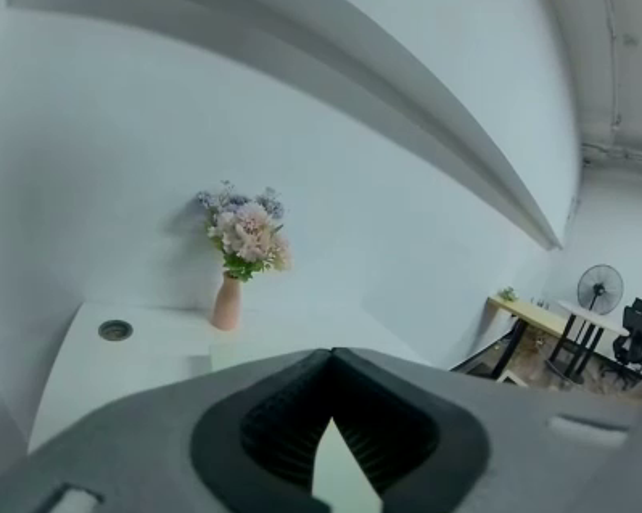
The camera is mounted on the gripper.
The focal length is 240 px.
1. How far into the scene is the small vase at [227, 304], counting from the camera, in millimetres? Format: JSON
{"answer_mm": 525}
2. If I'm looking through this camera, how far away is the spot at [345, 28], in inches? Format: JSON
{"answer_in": 16.0}
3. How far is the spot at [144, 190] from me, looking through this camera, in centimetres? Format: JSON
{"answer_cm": 42.6}
